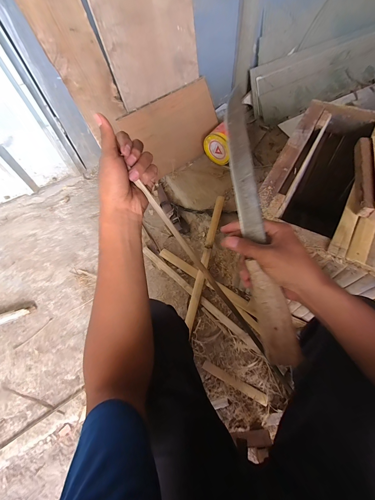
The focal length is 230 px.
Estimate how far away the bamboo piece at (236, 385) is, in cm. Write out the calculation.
Edge pixels: (202, 363), (268, 402)
Physical span ≈ 24.3 cm
Apparent span = √((268 - 202)² + (402 - 363)²) = 77 px
Depth = focal length · physical span / apparent span = 230 · 24.3 / 77 = 72.6 cm
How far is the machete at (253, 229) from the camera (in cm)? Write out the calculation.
Edge pixels: (230, 96), (292, 368)
Physical span ≈ 39.2 cm
Apparent span = √((292 - 230)² + (368 - 96)²) = 279 px
Depth = focal length · physical span / apparent span = 230 · 39.2 / 279 = 32.3 cm
